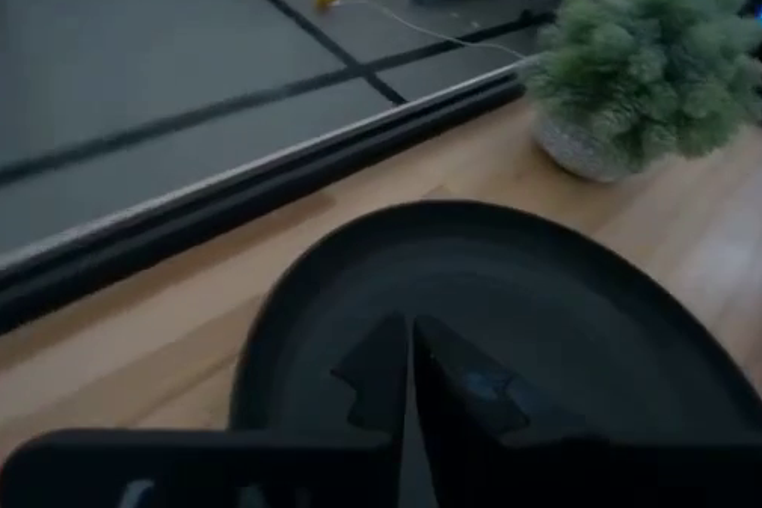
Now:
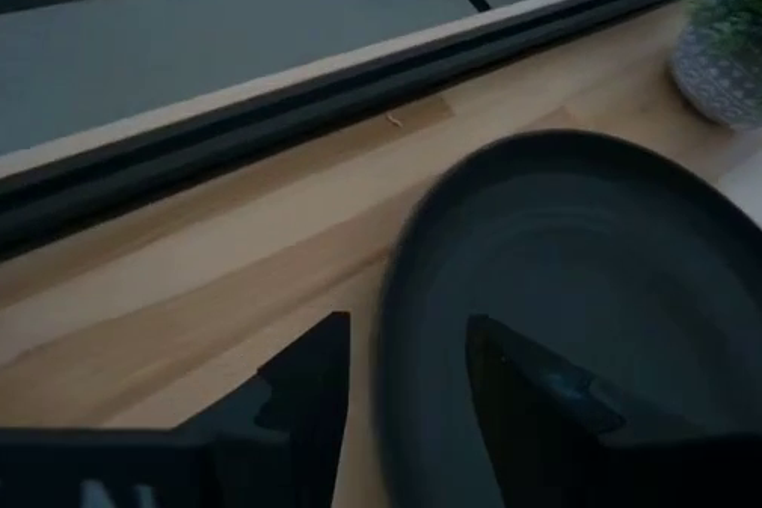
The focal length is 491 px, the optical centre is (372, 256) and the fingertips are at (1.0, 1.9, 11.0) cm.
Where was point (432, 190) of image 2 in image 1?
[292, 267]
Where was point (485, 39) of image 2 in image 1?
[359, 139]
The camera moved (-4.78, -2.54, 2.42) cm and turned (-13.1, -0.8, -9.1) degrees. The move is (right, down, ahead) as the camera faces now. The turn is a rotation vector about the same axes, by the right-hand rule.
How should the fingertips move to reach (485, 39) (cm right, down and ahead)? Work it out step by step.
In image 1: (359, 139)
Lens distortion: small
Corrected for the turn = (359, 139) rotated by (13.1, 0.8, 9.1) degrees = (395, 12)
Disparity in x = 395 - 485 = -90 px
Pixels from centre = 395 - 372 = 23 px
Depth = (focal length * move right - pixels from centre * move ahead) / disparity = (491 * (-4.78) - 23 * 2.42) / (-90) = (-2346.98 - 55.66) / (-90) = -2402.64 / (-90) = 26.7 cm
Right of the camera = (x - centre x) * depth / focal length = (485 - 372) * 26.7 / 491 = 6.1 cm
Down from the camera = (y - centre y) * depth / focal length = (39 - 256) * 26.7 / 491 = -11.8 cm
Offset = (right, down, depth) - fingertips = (6.1, -11.8, 26.7) - (1.0, 1.9, 11.0) = (5.1, -13.7, 15.7) cm
Between the fingers? no
